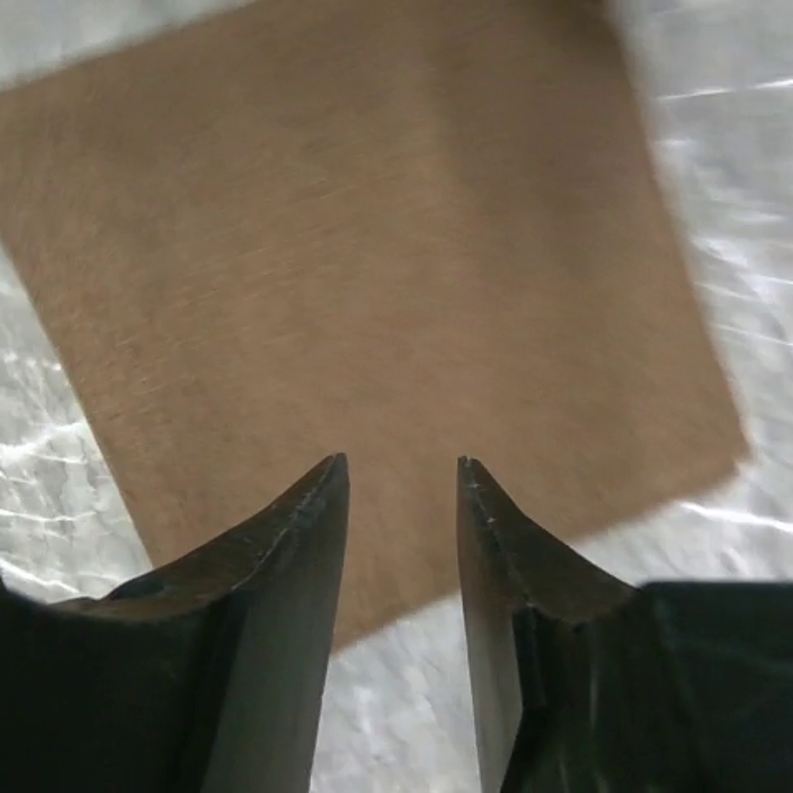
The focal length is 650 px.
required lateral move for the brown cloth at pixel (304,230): left
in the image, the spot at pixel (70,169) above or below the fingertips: above
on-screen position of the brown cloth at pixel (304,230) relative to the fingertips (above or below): above
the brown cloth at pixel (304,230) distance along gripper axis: 12.2 cm
